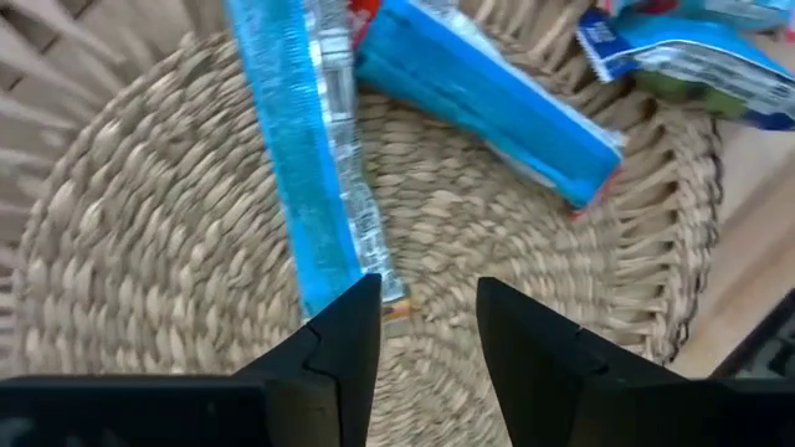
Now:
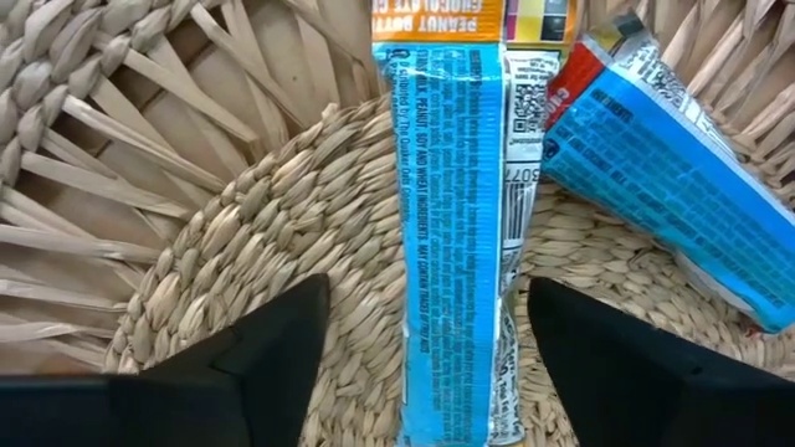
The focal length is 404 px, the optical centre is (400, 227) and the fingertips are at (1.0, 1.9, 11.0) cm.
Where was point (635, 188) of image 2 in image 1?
[429, 82]
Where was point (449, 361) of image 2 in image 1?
[316, 222]
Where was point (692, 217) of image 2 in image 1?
[478, 104]
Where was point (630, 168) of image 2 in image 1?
[422, 67]
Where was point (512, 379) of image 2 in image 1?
[376, 236]
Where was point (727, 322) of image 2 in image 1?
[557, 209]
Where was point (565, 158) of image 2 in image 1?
[373, 64]
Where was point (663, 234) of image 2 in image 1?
[462, 120]
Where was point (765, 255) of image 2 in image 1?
[545, 133]
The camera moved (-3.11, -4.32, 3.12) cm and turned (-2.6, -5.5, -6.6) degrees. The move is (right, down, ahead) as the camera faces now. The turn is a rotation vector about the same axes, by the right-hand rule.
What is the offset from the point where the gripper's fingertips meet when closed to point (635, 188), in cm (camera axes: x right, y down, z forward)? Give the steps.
Match in image 1: (429, 82)
Lens distortion: small
With the camera's turn undone = (429, 82) rotated by (2.6, 5.5, 6.6) degrees = (487, 66)
Shift in x = 487 - 635 = -148 px
Pixels from centre = 487 - 400 = 87 px
Depth = (focal length × move right - pixels from centre × move ahead) / shift = (404 × (-3.11) - 87 × 3.12) / (-148) = (-1256.44 - 271.44) / (-148) = -1527.88 / (-148) = 10.3 cm
Right of the camera = (x - centre x) × depth / focal length = (635 - 400) × 10.3 / 404 = 6.0 cm
Down from the camera = (y - centre y) × depth / focal length = (188 - 227) × 10.3 / 404 = -1.0 cm
Offset = (right, down, depth) - fingertips = (6.0, -1.0, 10.3) - (1.0, 1.9, 11.0) = (5.0, -2.9, -0.7) cm
Would the fingertips close on that exact spot? no
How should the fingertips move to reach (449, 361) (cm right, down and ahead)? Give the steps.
Match in image 1: (316, 222)
Lens distortion: small
With the camera's turn undone = (316, 222) rotated by (2.6, 5.5, 6.6) degrees = (358, 197)
Shift in y = 197 - 361 = -164 px
Pixels from centre = 197 - 227 = -30 px
Depth = (focal length × move down - pixels from centre × move ahead) / shift = (404 × (-4.32) - (-30) × 3.12) / (-164) = (-1745.28 - (-93.6)) / (-164) = -1651.68 / (-164) = 10.1 cm
Right of the camera = (x - centre x) × depth / focal length = (449 - 400) × 10.1 / 404 = 1.2 cm
Down from the camera = (y - centre y) × depth / focal length = (361 - 227) × 10.1 / 404 = 3.3 cm
Offset = (right, down, depth) - fingertips = (1.2, 3.3, 10.1) - (1.0, 1.9, 11.0) = (0.2, 1.4, -0.9) cm
Would the fingertips close on that exact spot? maybe
